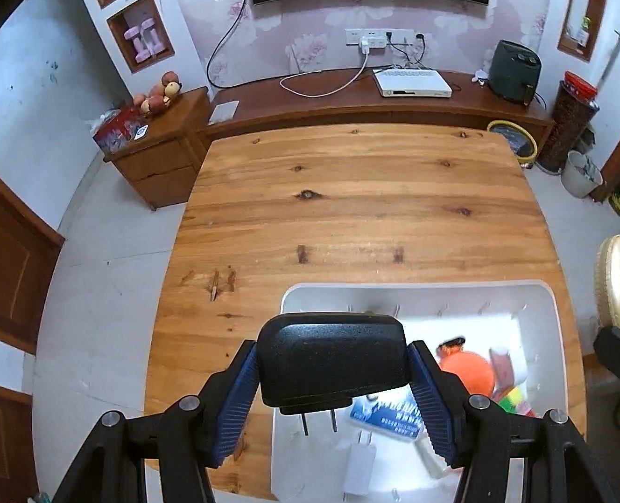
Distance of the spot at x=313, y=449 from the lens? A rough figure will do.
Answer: That's 27 cm.
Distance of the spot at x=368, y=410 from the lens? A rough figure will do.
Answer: That's 26 cm.
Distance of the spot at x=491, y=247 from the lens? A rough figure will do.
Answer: That's 37 cm.
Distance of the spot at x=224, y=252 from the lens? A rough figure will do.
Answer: That's 43 cm.
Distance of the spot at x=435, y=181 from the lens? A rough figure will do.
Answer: That's 44 cm.
